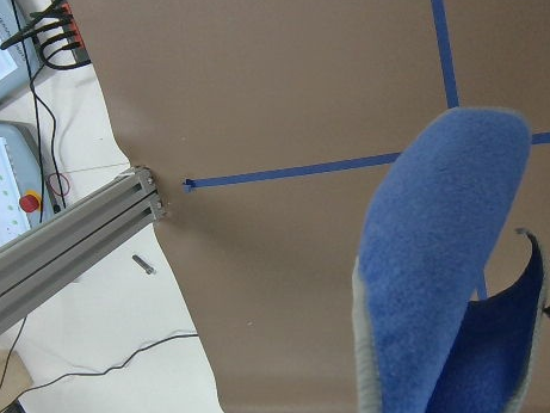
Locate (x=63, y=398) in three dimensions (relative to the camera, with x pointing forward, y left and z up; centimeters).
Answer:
(122.1, 46.1, -41.9)

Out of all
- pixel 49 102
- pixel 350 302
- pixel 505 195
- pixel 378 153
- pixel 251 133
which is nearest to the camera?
pixel 505 195

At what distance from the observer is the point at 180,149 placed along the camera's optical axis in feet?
2.171

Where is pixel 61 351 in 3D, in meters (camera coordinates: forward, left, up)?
(1.146, 0.436, -0.297)

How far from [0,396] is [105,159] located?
65.6 centimetres

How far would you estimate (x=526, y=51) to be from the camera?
0.465 meters

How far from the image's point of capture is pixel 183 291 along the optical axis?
76.6 centimetres

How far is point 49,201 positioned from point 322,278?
0.511 meters

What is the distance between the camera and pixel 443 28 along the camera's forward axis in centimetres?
48.5

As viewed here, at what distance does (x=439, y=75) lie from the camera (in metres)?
0.504

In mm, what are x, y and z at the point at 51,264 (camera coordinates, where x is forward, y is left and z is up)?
(554, 219, -57)

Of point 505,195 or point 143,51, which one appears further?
point 143,51

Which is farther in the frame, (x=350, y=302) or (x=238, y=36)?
(x=350, y=302)

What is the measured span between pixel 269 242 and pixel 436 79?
277 millimetres

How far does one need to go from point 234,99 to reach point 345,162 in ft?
0.456

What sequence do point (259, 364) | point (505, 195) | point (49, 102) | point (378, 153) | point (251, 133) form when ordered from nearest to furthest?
point (505, 195) < point (378, 153) < point (251, 133) < point (259, 364) < point (49, 102)

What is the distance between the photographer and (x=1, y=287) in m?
0.508

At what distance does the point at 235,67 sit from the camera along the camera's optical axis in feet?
1.925

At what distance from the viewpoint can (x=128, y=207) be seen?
653mm

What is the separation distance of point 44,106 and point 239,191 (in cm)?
39.3

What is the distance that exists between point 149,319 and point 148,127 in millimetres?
442

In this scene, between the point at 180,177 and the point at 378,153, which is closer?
the point at 378,153

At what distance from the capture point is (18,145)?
886mm
